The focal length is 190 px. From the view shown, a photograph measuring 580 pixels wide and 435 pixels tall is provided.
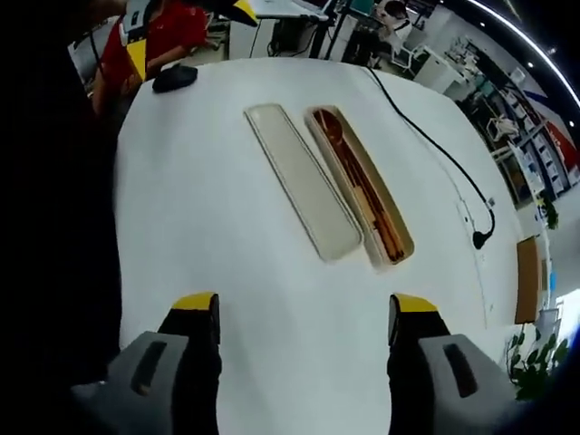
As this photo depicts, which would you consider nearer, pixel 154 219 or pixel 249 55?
pixel 154 219

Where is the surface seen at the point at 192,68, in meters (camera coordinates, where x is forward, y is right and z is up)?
(0.255, -0.213, 0.287)

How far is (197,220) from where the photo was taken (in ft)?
0.601

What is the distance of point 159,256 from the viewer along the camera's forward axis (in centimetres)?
16.0

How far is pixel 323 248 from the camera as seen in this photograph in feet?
0.653

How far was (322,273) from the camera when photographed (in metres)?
0.190

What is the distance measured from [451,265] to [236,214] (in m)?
0.322

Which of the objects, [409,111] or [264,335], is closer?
[264,335]

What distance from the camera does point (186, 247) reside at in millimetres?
171

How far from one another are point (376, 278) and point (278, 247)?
0.116 meters

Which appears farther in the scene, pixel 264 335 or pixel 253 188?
pixel 253 188

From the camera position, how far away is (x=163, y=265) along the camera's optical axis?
0.517 feet

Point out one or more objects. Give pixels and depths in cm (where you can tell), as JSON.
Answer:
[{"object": "case", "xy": [395, 237], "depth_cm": 20.6}, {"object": "plug", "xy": [480, 238]}]

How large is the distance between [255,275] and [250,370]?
0.102 meters

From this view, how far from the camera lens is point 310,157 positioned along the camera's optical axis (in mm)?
240

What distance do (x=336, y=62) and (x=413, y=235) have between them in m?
0.464

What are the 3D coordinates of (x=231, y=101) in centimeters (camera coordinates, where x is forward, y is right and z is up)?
(25.9, -11.0, 18.1)

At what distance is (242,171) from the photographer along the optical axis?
21.5 cm
